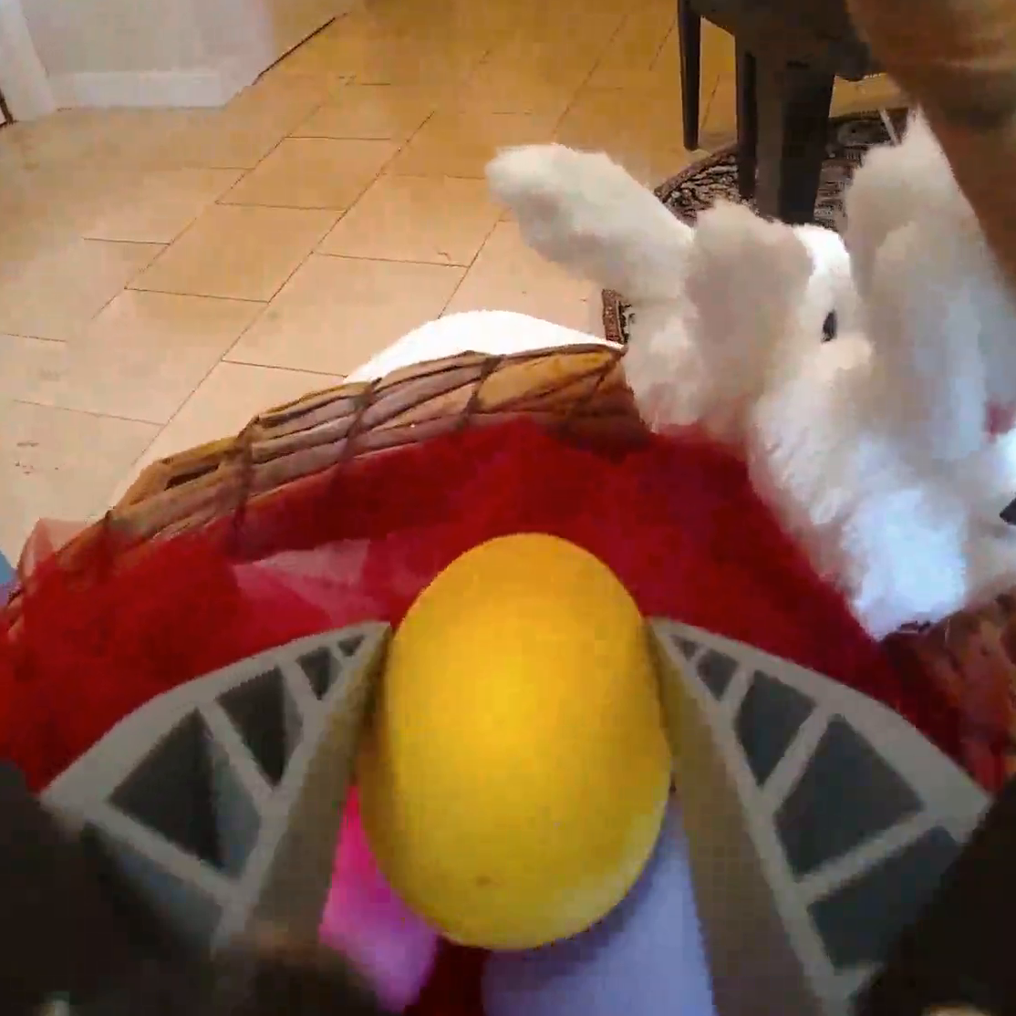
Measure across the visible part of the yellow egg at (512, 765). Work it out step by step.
Physical span ≈ 5.3 cm
Edge pixels: (477, 547), (541, 944)
Apparent span = √((541 − 477)² + (944 − 547)²) = 402 px
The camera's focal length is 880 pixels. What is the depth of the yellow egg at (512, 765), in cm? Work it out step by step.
Distance from the camera = focal length × physical span / apparent span = 880 × 5.3 / 402 = 11.6 cm
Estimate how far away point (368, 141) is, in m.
2.487
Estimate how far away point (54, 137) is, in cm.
279.5
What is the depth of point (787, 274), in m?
0.149
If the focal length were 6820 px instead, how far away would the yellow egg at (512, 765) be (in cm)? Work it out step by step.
Distance from the camera = focal length × physical span / apparent span = 6820 × 5.3 / 402 = 89.9 cm
